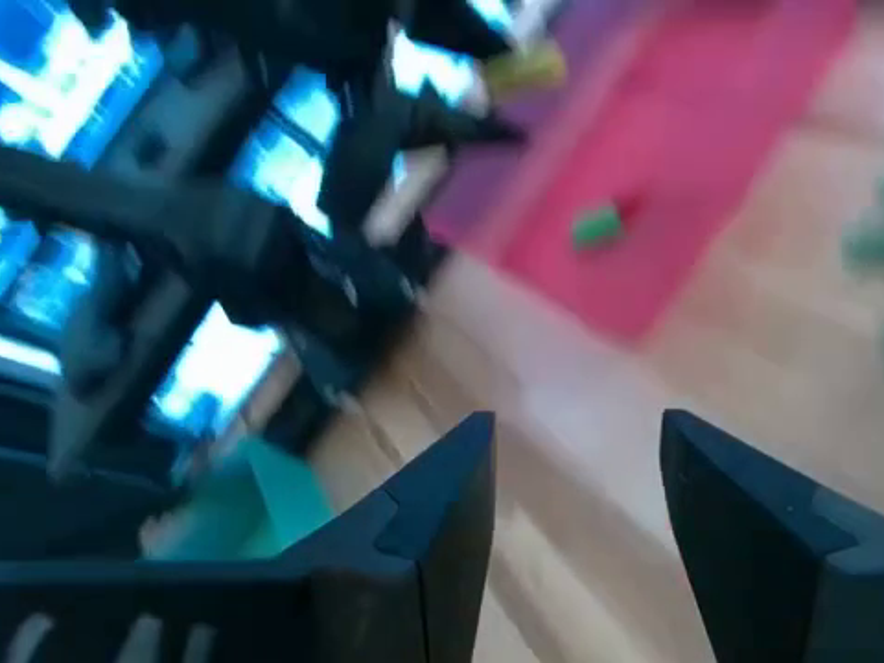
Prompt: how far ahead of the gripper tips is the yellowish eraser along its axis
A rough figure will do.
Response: 0.29 m forward.

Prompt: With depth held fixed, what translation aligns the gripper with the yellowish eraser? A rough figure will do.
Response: Needs 0.01 m left and 0.08 m up to point at the yellowish eraser.

